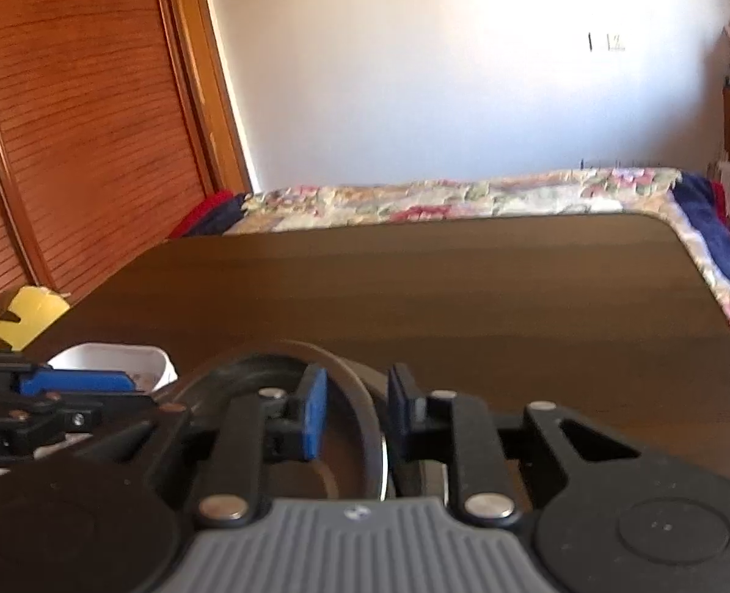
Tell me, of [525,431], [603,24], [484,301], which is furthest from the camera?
[603,24]

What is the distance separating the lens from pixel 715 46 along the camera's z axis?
131.0 cm

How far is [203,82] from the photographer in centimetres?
203.7

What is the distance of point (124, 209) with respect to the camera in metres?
1.100

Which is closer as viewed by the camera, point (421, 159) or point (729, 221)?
point (729, 221)

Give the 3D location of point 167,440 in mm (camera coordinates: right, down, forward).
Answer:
(-37, 27, 76)

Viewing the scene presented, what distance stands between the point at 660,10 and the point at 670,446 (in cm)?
205.9

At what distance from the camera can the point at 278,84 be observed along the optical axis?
2139 mm

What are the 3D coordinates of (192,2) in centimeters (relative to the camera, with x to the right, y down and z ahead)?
(-88.8, -149.8, 185.8)

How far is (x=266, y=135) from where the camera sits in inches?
91.31

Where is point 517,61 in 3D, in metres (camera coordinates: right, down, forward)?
(0.673, -1.015, 1.719)

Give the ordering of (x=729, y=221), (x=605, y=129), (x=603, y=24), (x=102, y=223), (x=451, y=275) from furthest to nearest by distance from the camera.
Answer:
(x=605, y=129) → (x=603, y=24) → (x=729, y=221) → (x=102, y=223) → (x=451, y=275)

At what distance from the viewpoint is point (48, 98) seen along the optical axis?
0.821m

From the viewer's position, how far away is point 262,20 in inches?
77.64

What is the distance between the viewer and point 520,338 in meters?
0.290

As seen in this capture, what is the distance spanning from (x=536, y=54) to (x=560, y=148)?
1.458 feet

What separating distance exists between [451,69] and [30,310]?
1862 millimetres

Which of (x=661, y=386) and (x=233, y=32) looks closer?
(x=661, y=386)

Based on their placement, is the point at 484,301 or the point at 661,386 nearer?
the point at 661,386

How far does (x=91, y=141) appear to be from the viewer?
0.972 metres

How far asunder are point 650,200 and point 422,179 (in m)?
1.284

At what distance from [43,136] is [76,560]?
1.147 metres

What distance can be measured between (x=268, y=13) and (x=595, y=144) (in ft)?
5.619
